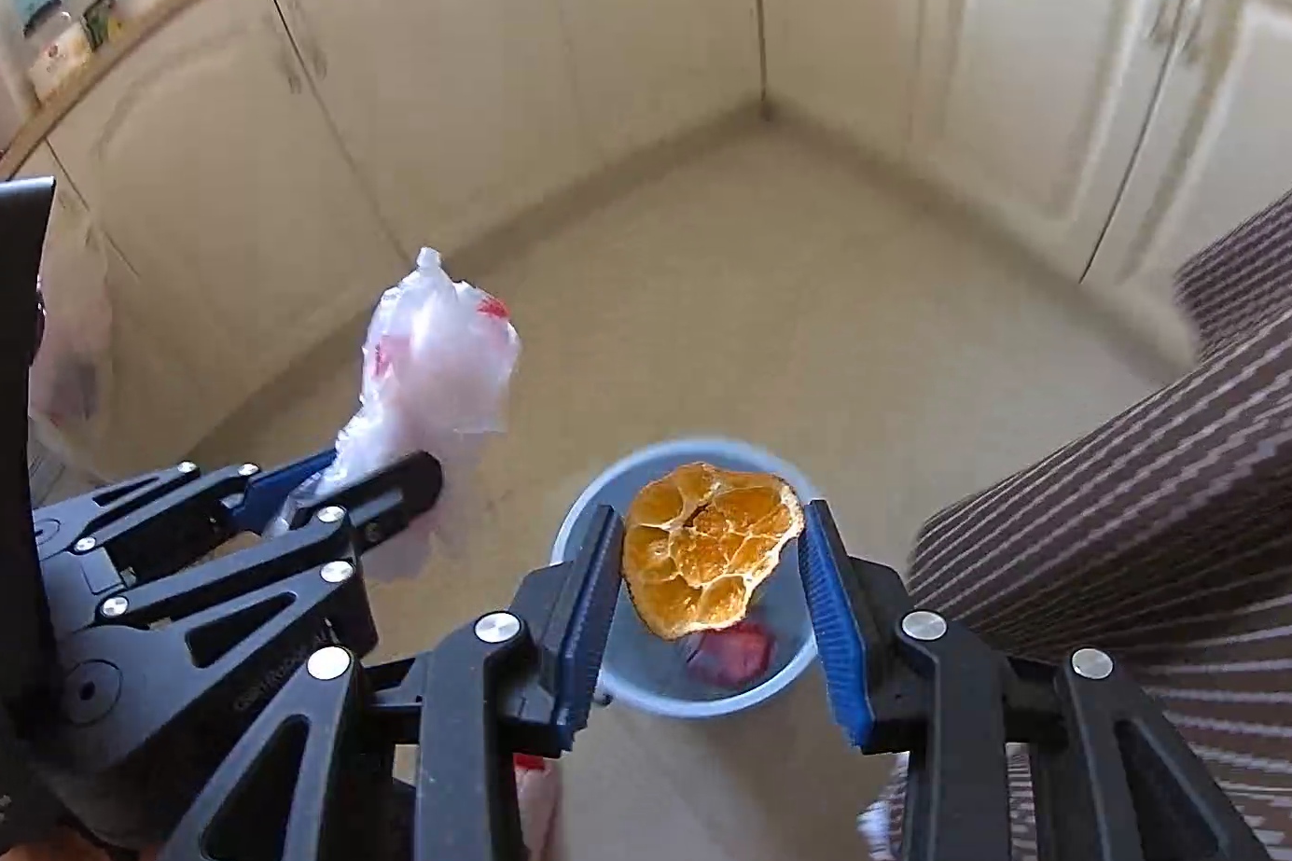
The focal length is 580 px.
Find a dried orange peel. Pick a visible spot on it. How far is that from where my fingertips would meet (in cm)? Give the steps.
Where the fingertips would meet: pixel (715, 533), depth ≈ 12.9 cm
Dried orange peel: pixel (704, 534), depth ≈ 11.6 cm
Ahead = object depth − fingertip depth = 11.6 − 12.9 = -1.3 cm
Right of the fingertips ≈ -0.2 cm
Down from the fingertips ≈ -0.4 cm
Total distance = √(ahead² + right² + down²) = √((-1.3)² + (-0.2)² + (-0.4)²) = 1.4 cm
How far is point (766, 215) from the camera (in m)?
1.080
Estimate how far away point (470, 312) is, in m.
0.162
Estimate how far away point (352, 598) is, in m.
0.082
